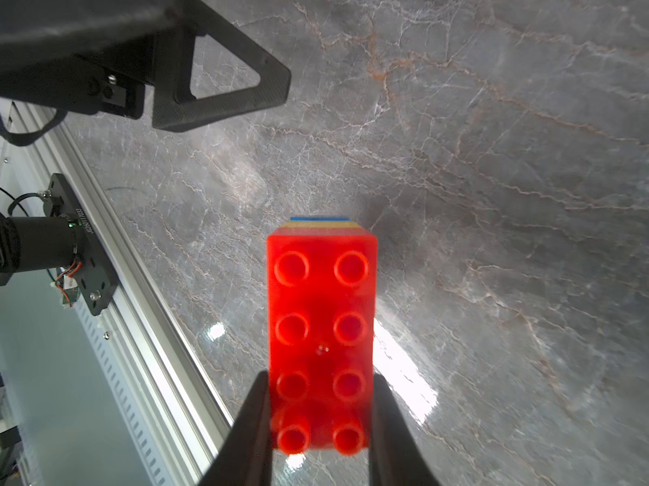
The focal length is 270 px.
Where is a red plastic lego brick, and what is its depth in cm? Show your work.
Position in the image: (321, 254)
Opposite edges: (269, 336), (373, 336)
Span in pixels = 373 − 269 = 104 px
Physical span ≈ 3.2 cm
Depth = focal length × physical span ÷ span in pixels = 270 × 3.2 ÷ 104 = 8.3 cm
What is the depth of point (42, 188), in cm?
42.6
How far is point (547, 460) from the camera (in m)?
0.15
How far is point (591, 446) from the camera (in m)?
0.14
